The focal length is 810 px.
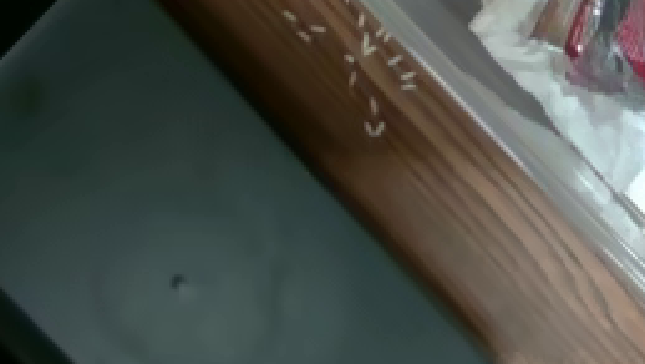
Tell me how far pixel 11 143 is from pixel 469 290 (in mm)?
214

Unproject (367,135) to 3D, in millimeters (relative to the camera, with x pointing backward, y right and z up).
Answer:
(-349, 20, 20)

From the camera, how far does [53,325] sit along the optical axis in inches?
15.68

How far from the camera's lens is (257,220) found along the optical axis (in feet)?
1.20

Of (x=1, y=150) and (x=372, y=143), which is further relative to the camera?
(x=1, y=150)

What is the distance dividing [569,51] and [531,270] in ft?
0.39

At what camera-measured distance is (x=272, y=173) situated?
362 millimetres

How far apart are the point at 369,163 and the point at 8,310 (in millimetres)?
182

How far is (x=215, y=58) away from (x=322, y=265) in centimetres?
10.1

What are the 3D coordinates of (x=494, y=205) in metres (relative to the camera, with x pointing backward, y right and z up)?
(-0.340, 0.074, -0.010)

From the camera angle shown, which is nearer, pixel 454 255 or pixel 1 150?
pixel 454 255

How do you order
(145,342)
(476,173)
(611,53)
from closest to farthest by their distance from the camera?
(611,53) < (476,173) < (145,342)

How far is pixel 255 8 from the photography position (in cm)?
35.3

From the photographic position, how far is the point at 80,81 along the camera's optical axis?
37.6cm

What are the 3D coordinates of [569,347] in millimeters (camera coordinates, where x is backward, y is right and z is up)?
(-342, 107, -72)

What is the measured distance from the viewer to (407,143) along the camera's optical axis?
1.134ft

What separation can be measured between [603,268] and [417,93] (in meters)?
0.11

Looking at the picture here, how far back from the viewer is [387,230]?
35.5cm

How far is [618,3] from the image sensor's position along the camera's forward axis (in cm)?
25.2

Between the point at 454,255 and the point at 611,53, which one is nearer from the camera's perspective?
the point at 611,53

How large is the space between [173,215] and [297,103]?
7.6 centimetres

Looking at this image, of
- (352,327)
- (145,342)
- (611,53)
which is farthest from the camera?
(145,342)

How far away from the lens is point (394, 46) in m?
0.34
